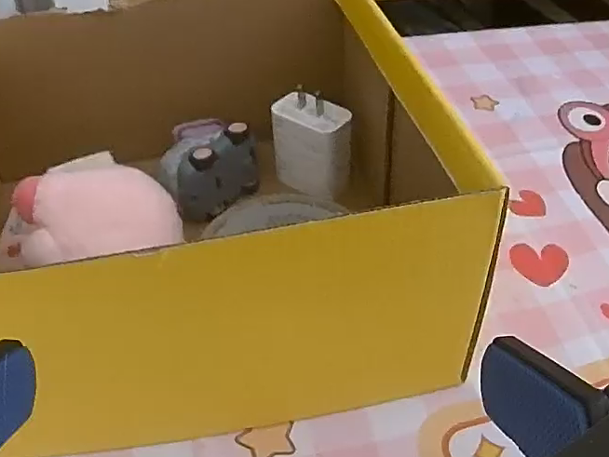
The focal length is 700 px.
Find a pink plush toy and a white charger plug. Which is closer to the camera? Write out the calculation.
Pink plush toy: pixel (82, 220), depth ≈ 29.8 cm
White charger plug: pixel (312, 141), depth ≈ 38.0 cm
Comparison: 29.8 < 38.0
Closer: pink plush toy
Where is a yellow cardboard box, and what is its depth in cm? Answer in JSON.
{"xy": [166, 355], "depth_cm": 24.5}
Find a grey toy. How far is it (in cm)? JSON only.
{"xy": [212, 164], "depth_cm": 37.4}
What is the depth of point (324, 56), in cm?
41.5
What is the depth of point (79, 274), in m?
0.214
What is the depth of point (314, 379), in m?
0.271
